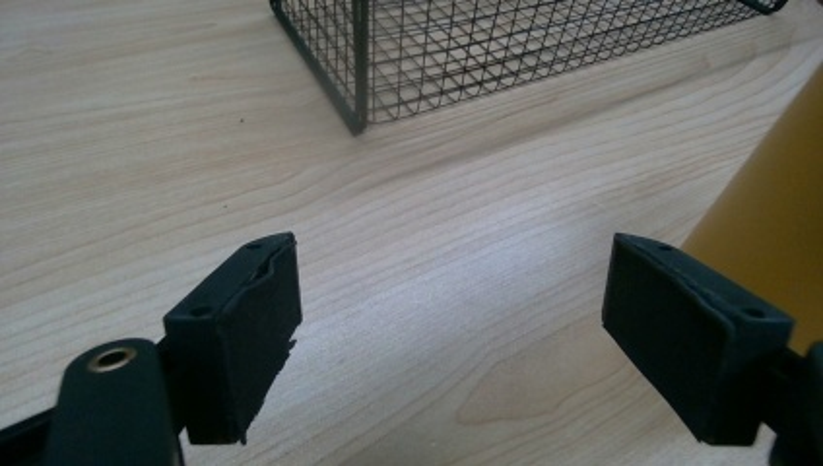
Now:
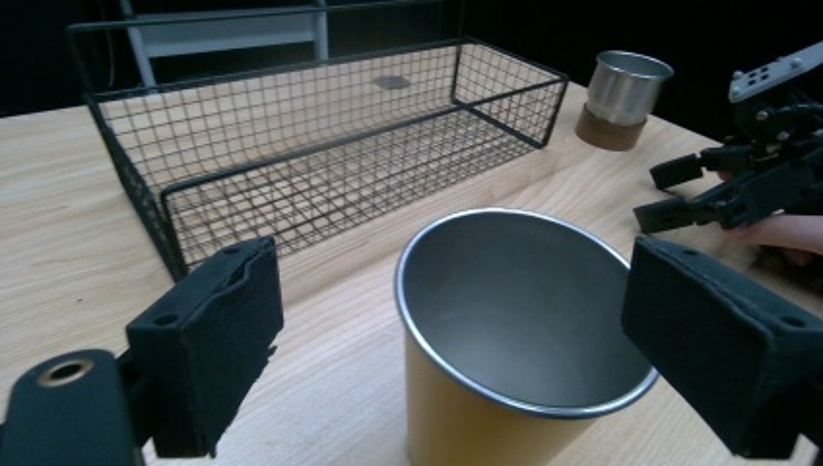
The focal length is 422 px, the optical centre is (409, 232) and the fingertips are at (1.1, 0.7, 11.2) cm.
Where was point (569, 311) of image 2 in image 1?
out of view
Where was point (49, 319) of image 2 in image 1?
[214, 135]
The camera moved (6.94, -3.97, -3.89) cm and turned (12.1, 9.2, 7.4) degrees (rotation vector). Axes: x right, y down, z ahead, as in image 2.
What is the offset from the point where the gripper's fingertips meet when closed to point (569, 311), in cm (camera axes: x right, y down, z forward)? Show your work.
Match in image 1: out of view, so can't triangulate
Depth by eye ≈ 17.1 cm
Right of the camera = (x − centre x) × depth ÷ focal length = (569 − 409) × 17.1 ÷ 422 = 6.5 cm
Down from the camera = (y − centre y) × depth ÷ focal length = (311 − 232) × 17.1 ÷ 422 = 3.2 cm
Offset = (right, down, depth) − fingertips = (6.5, 3.2, 17.1) − (1.1, 0.7, 11.2) = (5.4, 2.5, 5.9) cm
Is that point where the fingertips would close? no
